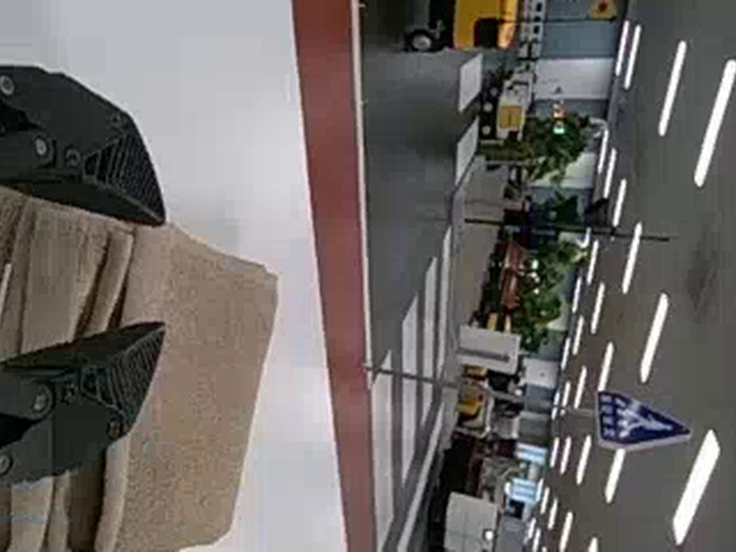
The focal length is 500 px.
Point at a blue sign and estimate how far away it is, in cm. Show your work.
Position in the image: (635, 428)
Edges: (599, 420), (675, 420)
Size in pixels = 675 − 599 = 76 px
True size ≈ 45.6 cm
Distance = focal length × true size ÷ size in pixels = 500 × 45.6 ÷ 76 = 300.0 cm
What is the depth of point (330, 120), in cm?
259.4
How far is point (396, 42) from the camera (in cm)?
353.7
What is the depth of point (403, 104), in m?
3.918
